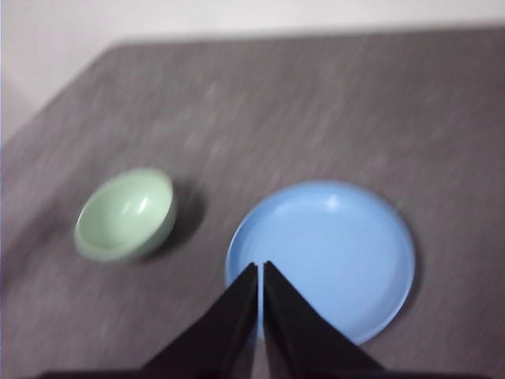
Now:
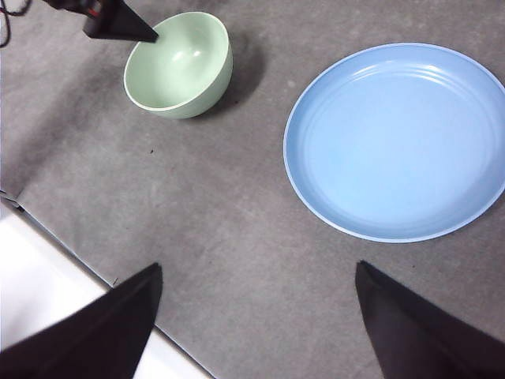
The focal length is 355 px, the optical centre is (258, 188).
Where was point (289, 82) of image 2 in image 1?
[226, 221]
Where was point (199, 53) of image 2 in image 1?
[145, 205]
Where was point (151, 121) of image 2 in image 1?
[101, 266]
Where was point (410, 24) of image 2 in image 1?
[316, 169]
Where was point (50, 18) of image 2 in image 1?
[3, 181]
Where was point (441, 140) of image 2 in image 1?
[352, 256]
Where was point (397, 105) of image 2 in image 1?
[314, 231]
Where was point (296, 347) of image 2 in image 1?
out of view
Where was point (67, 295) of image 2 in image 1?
out of view
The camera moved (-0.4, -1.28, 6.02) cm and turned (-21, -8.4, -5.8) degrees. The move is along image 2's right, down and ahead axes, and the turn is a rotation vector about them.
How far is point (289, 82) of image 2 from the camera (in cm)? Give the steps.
In image 1: (226, 221)
Lens distortion: small
With the camera's turn undone = (226, 221) rotated by (21, 8.4, 5.8) degrees = (282, 88)
Disparity in x = 282 - 289 = -7 px, too small to triangulate
Estimated depth ~ 41.4 cm
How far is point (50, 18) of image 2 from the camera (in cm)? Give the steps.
In image 1: (3, 181)
Lens distortion: small
With the camera's turn undone = (3, 181) rotated by (21, 8.4, 5.8) degrees = (66, 27)
Disparity in x = 66 - 50 = 16 px
Pixels from centre = 66 - 258 = -192 px
Depth = (focal length * move right - pixels from centre * move ahead) / disparity = (355 * (-0.4) - (-192) * 6.02) / 16 = (-142 - (-1155.84)) / 16 = 1013.84 / 16 = 63.4 cm
